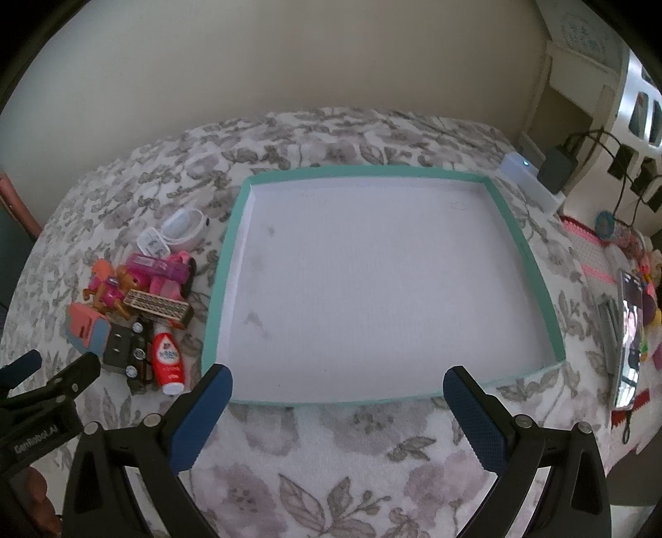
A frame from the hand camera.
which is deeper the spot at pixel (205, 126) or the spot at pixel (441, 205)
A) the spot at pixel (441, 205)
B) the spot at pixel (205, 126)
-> B
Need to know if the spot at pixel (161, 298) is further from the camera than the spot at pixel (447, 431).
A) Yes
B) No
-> A
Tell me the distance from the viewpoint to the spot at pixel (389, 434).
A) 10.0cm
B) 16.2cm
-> B
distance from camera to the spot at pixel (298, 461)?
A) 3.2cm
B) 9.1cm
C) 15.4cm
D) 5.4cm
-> C
